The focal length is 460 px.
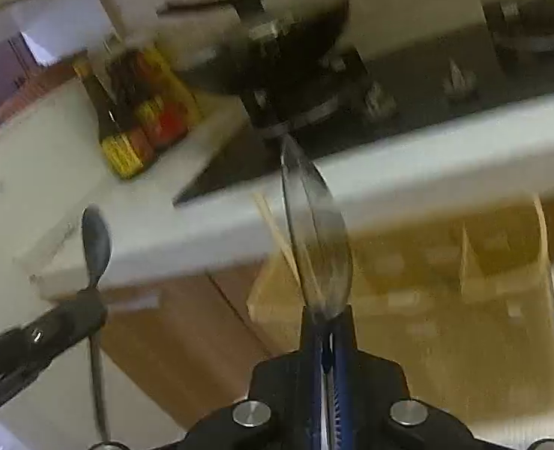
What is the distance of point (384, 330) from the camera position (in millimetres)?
253

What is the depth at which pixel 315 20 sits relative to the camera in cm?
58.7

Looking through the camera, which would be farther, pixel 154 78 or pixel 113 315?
pixel 154 78

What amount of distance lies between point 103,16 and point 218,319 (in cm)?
84.3

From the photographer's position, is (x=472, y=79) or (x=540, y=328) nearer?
(x=540, y=328)

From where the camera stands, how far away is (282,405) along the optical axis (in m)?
0.089

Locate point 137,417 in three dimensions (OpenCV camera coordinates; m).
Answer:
(-0.309, 0.414, 0.909)

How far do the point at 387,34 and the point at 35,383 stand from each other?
3.190ft

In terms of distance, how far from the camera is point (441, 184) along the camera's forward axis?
0.387m

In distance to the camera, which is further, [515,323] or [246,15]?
[246,15]

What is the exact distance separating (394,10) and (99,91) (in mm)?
631

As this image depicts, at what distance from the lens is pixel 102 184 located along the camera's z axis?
0.954m

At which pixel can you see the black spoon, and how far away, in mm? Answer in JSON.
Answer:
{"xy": [97, 249], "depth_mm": 235}

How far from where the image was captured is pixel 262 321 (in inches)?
11.68

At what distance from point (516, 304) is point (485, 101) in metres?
0.309

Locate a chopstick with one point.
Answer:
(276,229)

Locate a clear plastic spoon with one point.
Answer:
(316, 241)

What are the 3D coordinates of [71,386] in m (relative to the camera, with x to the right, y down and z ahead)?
(-0.402, 0.310, 0.792)

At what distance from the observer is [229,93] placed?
0.701 meters

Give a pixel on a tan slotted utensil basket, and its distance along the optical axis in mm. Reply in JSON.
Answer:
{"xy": [449, 316], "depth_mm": 228}

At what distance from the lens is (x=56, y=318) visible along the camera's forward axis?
207 millimetres
